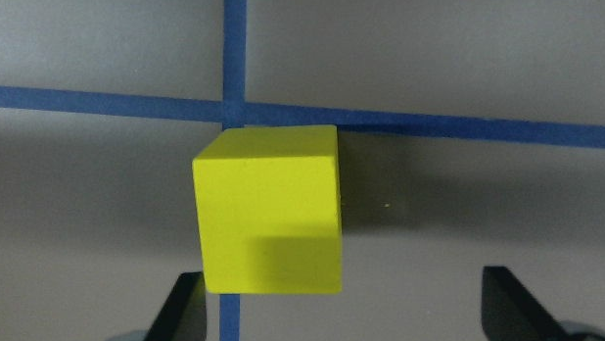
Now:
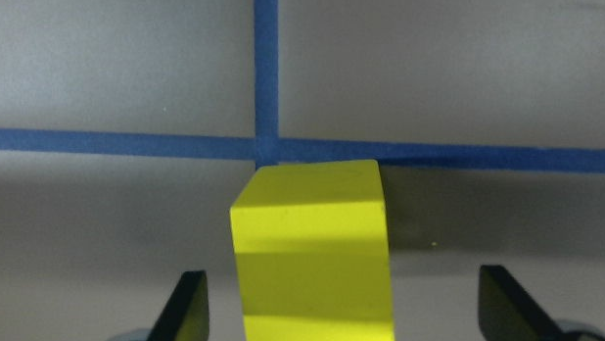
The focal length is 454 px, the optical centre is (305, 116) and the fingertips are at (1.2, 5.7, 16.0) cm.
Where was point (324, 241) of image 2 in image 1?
[279, 191]
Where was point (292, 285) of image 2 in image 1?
[247, 232]
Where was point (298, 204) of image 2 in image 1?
[255, 157]
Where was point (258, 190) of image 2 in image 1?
[222, 146]
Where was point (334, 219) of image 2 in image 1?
[288, 171]
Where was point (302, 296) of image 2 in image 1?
[256, 242]
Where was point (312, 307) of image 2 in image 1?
[266, 252]
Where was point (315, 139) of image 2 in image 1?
[279, 104]
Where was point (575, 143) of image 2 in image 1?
[518, 115]
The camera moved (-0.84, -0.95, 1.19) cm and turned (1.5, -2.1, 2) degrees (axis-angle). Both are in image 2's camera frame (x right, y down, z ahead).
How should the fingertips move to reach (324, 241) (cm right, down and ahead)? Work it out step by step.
Same point in image 1: (279, 191)
Lens distortion: small
Without the rotation = (279, 191) rotated by (-1.5, 2.1, -2) degrees = (298, 204)
Disparity in y = 204 - 241 = -37 px
Pixels from centre = 204 - 116 = 88 px
Depth = (focal length * move down - pixels from centre * move ahead) / disparity = (454 * (-0.95) - 88 * 1.19) / (-37) = (-431.3 - 104.72) / (-37) = -536.02 / (-37) = 14.5 cm
Right of the camera = (x - centre x) * depth / focal length = (324 - 305) * 14.5 / 454 = 0.6 cm
Down from the camera = (y - centre y) * depth / focal length = (241 - 116) * 14.5 / 454 = 4.0 cm
From the fingertips = (right, down, depth) - fingertips = (0.6, 4.0, 14.5) - (1.2, 5.7, 16.0) = (-0.6, -1.7, -1.5) cm
Between the fingers? no
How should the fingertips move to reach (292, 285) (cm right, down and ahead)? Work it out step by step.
Same point in image 1: (247, 232)
Lens distortion: small
Without the rotation = (247, 232) rotated by (-1.5, 2.1, -2) degrees = (268, 246)
Disparity in y = 246 - 285 = -39 px
Pixels from centre = 246 - 116 = 130 px
Depth = (focal length * move down - pixels from centre * move ahead) / disparity = (454 * (-0.95) - 130 * 1.19) / (-39) = (-431.3 - 154.7) / (-39) = -586 / (-39) = 15.0 cm
Right of the camera = (x - centre x) * depth / focal length = (292 - 305) * 15.0 / 454 = -0.4 cm
Down from the camera = (y - centre y) * depth / focal length = (285 - 116) * 15.0 / 454 = 5.6 cm
From the fingertips = (right, down, depth) - fingertips = (-0.4, 5.6, 15.0) - (1.2, 5.7, 16.0) = (-1.6, -0.1, -1.0) cm
Between the fingers? yes
